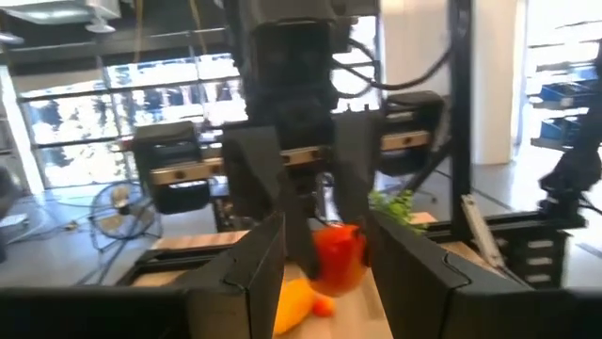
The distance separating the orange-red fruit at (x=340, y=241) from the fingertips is 0.010 meters.
